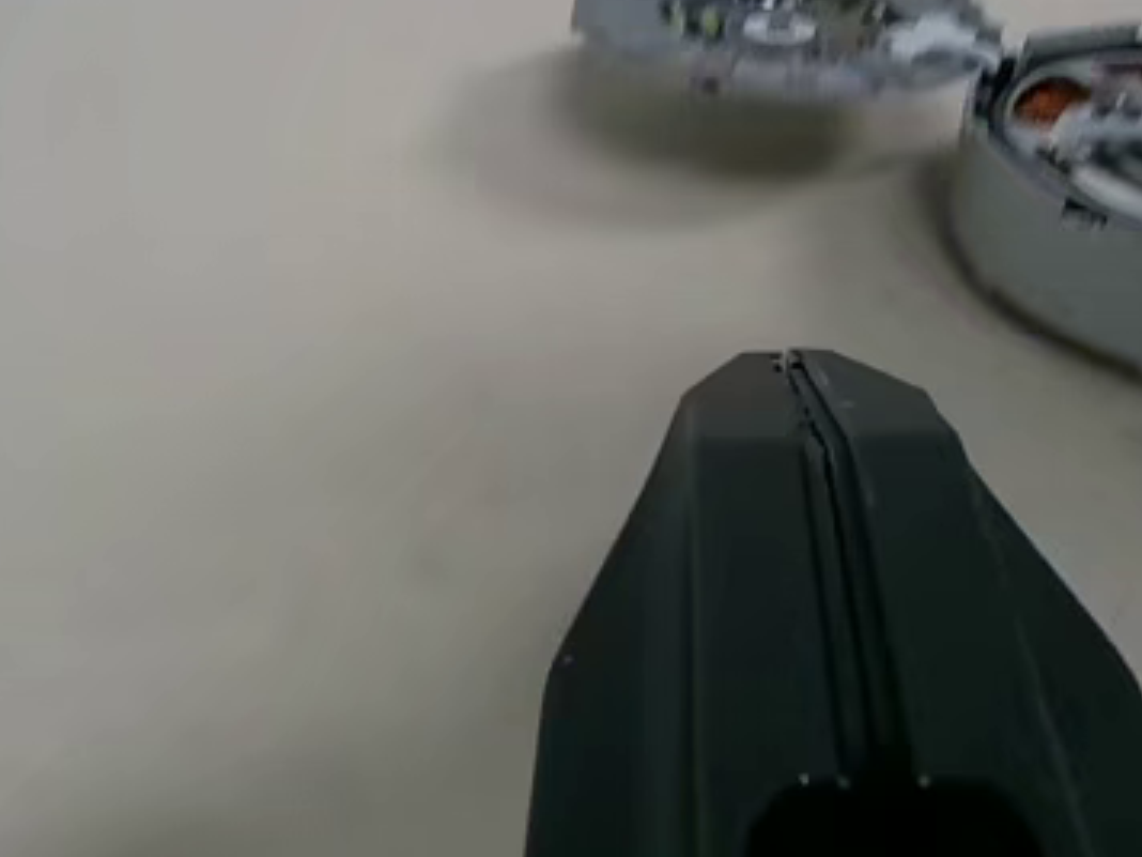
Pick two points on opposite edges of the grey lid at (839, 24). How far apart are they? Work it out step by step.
Real size ≈ 8.6 cm
Opposite edges: (575, 12), (995, 32)
Size in pixels = √((995 - 575)² + (32 - 12)²) = 420 px
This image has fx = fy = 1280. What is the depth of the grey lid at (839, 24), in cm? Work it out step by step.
Distance from the camera = focal length × real size / size in pixels = 1280 × 8.6 / 420 = 26.2 cm
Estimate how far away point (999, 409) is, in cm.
20.0
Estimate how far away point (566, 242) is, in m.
0.230
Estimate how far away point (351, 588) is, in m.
0.162
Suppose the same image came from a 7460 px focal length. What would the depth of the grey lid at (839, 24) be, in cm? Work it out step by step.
Distance from the camera = focal length × real size / size in pixels = 7460 × 8.6 / 420 = 152.8 cm
